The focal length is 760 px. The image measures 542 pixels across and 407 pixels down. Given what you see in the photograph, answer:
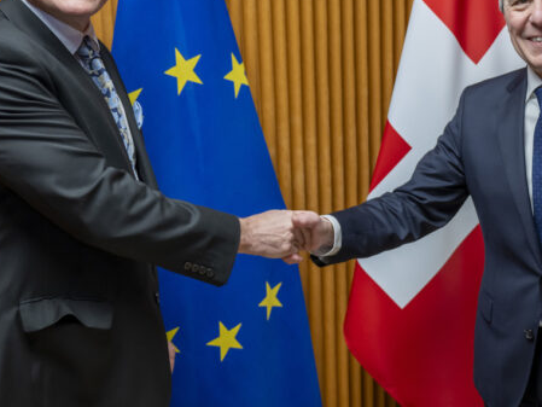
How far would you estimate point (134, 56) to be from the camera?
88.0 inches

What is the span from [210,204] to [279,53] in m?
0.64

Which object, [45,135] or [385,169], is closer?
[45,135]

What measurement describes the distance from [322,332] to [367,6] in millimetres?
1199

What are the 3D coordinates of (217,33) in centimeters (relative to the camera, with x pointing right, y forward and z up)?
(-16, 229, 52)

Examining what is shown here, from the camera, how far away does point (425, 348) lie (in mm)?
2460

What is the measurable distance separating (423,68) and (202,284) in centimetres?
96

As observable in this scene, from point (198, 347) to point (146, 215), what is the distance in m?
0.80

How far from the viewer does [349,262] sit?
2.80m

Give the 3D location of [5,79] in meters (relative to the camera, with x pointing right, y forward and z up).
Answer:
(-0.54, 1.58, 0.26)

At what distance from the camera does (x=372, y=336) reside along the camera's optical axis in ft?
8.17

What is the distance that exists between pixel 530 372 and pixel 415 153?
80cm

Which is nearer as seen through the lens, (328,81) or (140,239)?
(140,239)

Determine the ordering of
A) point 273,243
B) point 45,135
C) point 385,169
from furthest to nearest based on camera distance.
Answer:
point 385,169
point 273,243
point 45,135

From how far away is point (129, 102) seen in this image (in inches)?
78.3

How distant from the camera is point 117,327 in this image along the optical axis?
1.75m

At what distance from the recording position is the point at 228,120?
2.31m

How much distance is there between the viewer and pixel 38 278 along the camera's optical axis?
5.42ft

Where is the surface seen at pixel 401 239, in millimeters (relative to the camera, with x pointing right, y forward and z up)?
(370, 2135, -103)

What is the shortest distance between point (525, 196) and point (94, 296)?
102 centimetres

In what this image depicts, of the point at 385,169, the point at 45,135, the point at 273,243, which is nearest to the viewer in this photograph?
the point at 45,135

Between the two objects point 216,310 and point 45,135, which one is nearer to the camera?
point 45,135

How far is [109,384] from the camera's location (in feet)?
5.73
